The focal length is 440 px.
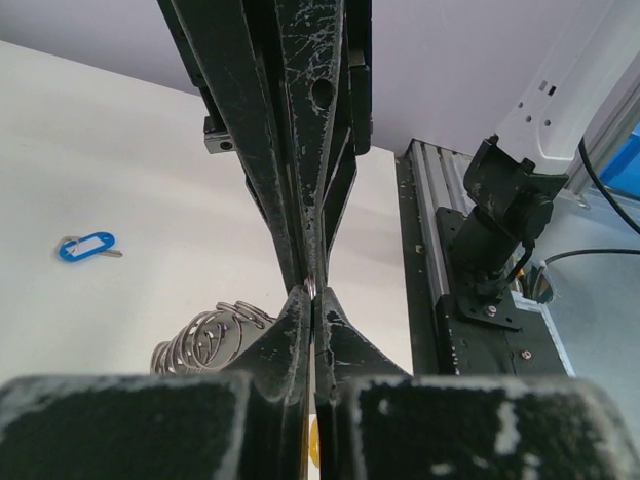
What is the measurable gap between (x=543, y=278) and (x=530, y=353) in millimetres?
146

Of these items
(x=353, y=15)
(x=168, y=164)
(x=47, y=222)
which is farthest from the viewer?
(x=168, y=164)

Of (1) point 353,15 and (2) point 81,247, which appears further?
(2) point 81,247

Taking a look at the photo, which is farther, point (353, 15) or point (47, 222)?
point (47, 222)

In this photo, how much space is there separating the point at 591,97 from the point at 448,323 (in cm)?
23.4

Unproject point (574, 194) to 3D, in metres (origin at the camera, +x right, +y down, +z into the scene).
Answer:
(0.444, -0.079, 0.768)

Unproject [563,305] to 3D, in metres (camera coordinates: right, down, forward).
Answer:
(0.282, 0.076, 0.509)

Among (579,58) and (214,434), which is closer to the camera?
(214,434)

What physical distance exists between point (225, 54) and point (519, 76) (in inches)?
26.99

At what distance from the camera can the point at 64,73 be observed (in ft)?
2.084

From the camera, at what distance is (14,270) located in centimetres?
35.6

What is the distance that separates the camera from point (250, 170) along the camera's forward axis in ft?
0.490

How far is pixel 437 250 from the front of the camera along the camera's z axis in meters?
0.521

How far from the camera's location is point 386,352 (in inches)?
15.43

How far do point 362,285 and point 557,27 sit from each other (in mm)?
510

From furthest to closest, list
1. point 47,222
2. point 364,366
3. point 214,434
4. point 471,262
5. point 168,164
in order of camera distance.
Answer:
point 168,164, point 471,262, point 47,222, point 364,366, point 214,434

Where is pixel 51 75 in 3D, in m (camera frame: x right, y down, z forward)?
(-0.378, -0.232, 0.622)

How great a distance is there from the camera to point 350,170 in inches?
7.79

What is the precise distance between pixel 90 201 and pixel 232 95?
14.35 inches

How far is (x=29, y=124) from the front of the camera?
516 mm

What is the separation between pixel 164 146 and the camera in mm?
555

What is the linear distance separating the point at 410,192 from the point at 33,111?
0.503 meters

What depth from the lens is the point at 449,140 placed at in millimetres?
766
